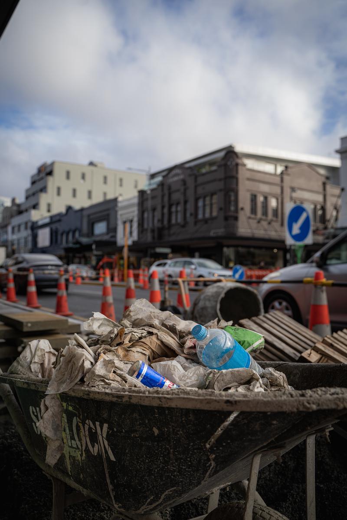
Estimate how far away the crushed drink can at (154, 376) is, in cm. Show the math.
Endpoints: (136, 361), (176, 388)
Actual size ≈ 21.6 cm
Apparent size = sqrt((176 - 136)^2 + (388 - 361)^2) = 48 px
Focal length ≈ 390 px
Distance = focal length * actual size / apparent size = 390 * 21.6 / 48 = 175.5 cm
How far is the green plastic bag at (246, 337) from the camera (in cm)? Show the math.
Endpoints: (227, 325), (255, 352)
Actual size ≈ 24.7 cm
Apparent size = sqrt((255 - 227)^2 + (352 - 325)^2) = 39 px
Distance = focal length * actual size / apparent size = 390 * 24.7 / 39 = 247.0 cm
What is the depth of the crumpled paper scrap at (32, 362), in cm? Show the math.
Endpoints: (8, 368), (53, 368)
Actual size ≈ 25.2 cm
Apparent size = 53 - 8 = 45 px
Distance = focal length * actual size / apparent size = 390 * 25.2 / 45 = 218.4 cm
